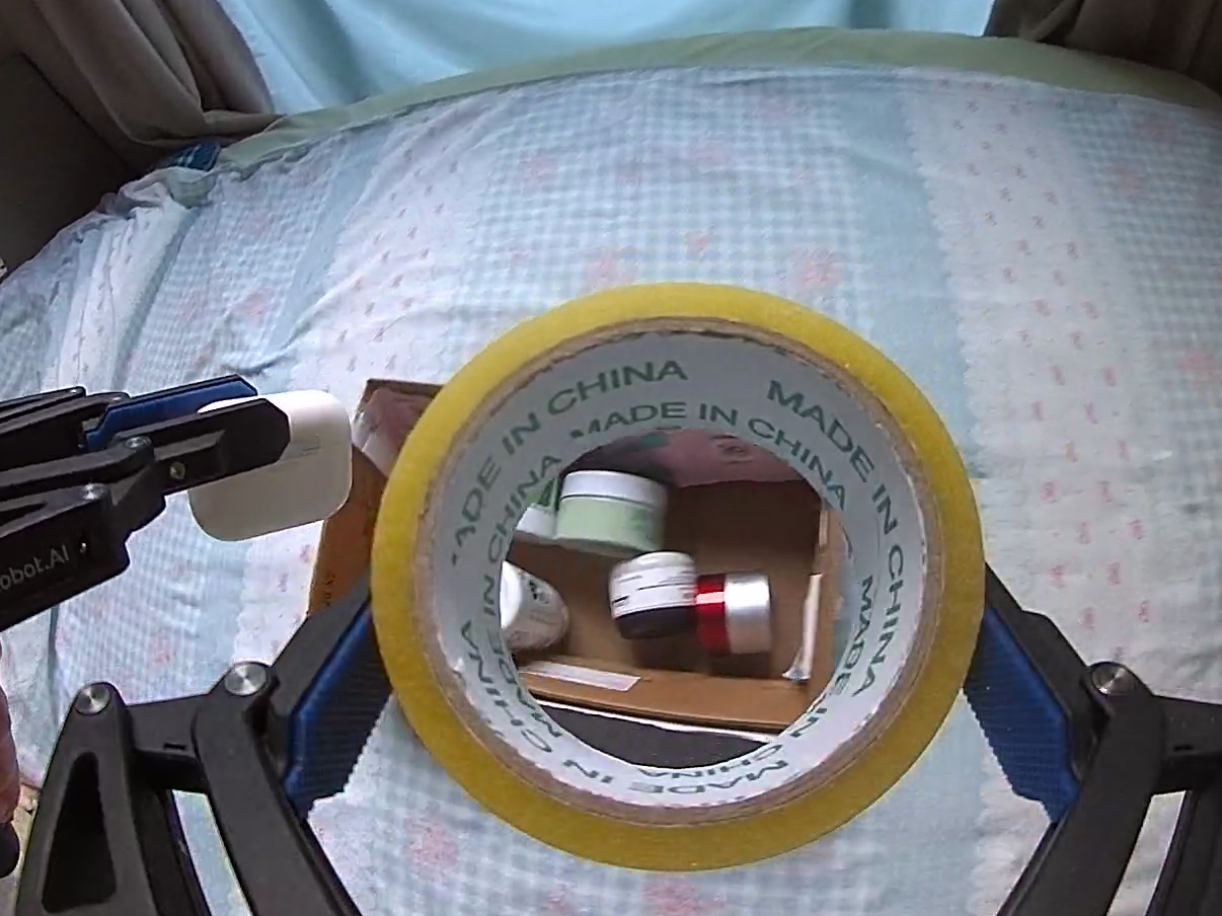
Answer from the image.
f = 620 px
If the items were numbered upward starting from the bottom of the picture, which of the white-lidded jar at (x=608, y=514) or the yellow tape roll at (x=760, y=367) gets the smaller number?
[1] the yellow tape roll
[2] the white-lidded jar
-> [2]
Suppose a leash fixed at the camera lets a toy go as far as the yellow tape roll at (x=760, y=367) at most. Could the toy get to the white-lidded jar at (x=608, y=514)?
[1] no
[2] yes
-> [1]
